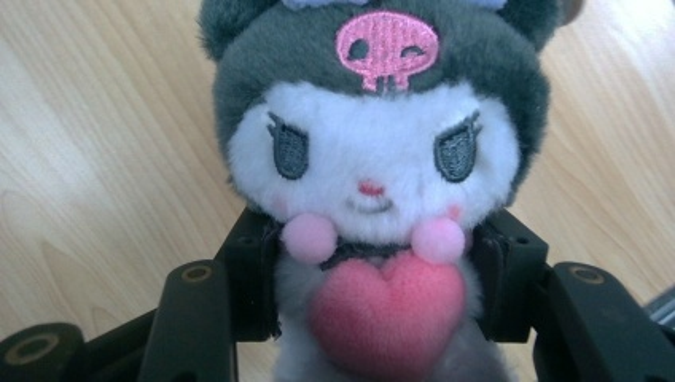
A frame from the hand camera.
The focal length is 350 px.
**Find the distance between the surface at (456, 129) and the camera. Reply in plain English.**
Relative to the camera, the surface at (456, 129) sits at a depth of 6.8 cm.

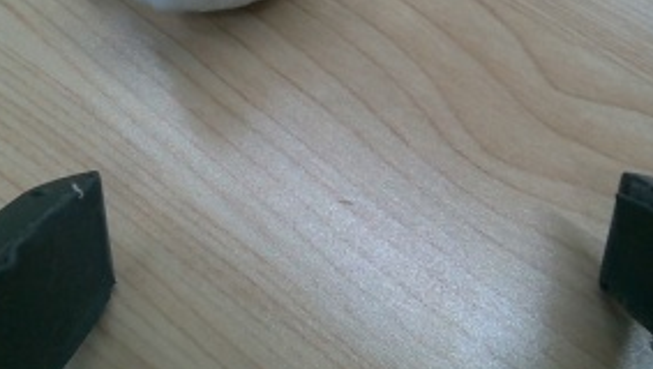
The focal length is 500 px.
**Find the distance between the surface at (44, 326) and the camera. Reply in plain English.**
Relative to the camera, the surface at (44, 326) sits at a depth of 6.6 cm.

